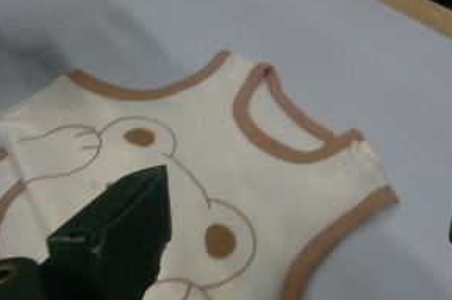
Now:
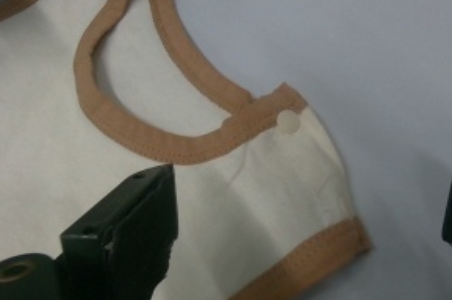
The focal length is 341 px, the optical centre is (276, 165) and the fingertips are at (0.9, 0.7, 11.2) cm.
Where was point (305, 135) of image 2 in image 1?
[364, 151]
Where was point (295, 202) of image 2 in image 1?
[364, 179]
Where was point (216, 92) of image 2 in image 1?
[314, 132]
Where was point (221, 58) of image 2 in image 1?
[314, 116]
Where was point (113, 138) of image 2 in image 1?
[264, 150]
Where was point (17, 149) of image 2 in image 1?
[212, 152]
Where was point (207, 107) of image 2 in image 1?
[311, 138]
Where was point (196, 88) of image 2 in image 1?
[303, 129]
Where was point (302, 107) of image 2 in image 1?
[362, 139]
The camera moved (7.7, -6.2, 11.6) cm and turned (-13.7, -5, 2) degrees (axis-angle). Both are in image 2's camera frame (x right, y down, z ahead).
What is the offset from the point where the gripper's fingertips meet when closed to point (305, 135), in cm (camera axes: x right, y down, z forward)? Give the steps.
In image 1: (364, 151)
Lens distortion: small
Without the rotation = (364, 151) rotated by (13.7, 5, -2) degrees = (399, 61)
Shift in x = 399 − 305 = 94 px
Pixels from centre = 399 − 276 = 123 px
Depth = (focal length × move right − pixels from centre × move ahead) / shift = (341 × 7.7 − 123 × 11.6) / 94 = (2625.7 − 1426.8) / 94 = 1198.9 / 94 = 12.8 cm
Right of the camera = (x − centre x) × depth / focal length = (305 − 276) × 12.8 / 341 = 1.1 cm
Down from the camera = (y − centre y) × depth / focal length = (135 − 165) × 12.8 / 341 = -1.1 cm
Offset = (right, down, depth) − fingertips = (1.1, -1.1, 12.8) − (0.9, 0.7, 11.2) = (0.2, -1.8, 1.6) cm
Would the fingertips close on that exact spot? no
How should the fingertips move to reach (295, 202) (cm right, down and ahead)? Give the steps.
In image 1: (364, 179)
Lens distortion: small
Without the rotation = (364, 179) rotated by (13.7, 5, -2) degrees = (398, 92)
Shift in y = 92 − 202 = -110 px
Pixels from centre = 92 − 165 = -73 px
Depth = (focal length × move down − pixels from centre × move ahead) / shift = (341 × (-6.2) − (-73) × 11.6) / (-110) = (-2114.2 − (-846.8)) / (-110) = -1267.4 / (-110) = 11.5 cm
Right of the camera = (x − centre x) × depth / focal length = (295 − 276) × 11.5 / 341 = 0.6 cm
Down from the camera = (y − centre y) × depth / focal length = (202 − 165) × 11.5 / 341 = 1.2 cm
Offset = (right, down, depth) − fingertips = (0.6, 1.2, 11.5) − (0.9, 0.7, 11.2) = (-0.3, 0.5, 0.3) cm
Would the fingertips close on that exact spot? yes
